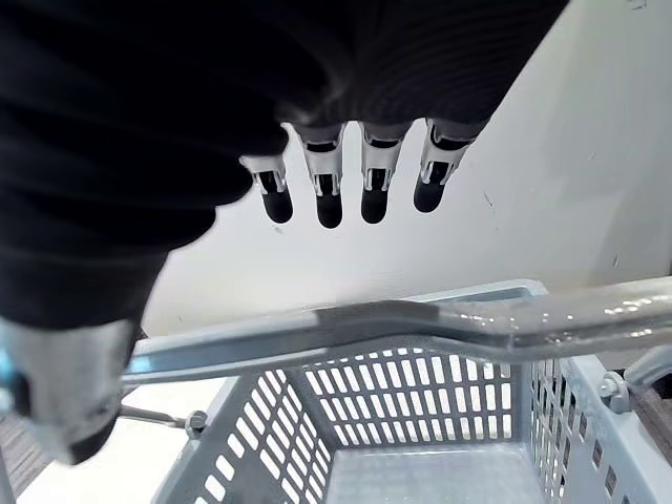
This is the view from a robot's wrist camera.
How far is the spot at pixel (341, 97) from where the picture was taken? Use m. That's 0.066 meters.
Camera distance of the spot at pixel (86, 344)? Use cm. Around 7.3 centimeters.
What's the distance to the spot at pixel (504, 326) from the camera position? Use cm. 10.7 centimeters.
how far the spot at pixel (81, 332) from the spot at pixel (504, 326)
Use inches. ~4.8 inches
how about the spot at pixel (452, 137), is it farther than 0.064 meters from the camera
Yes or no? Yes.
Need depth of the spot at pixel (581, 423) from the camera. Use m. 0.193 meters, roughly.
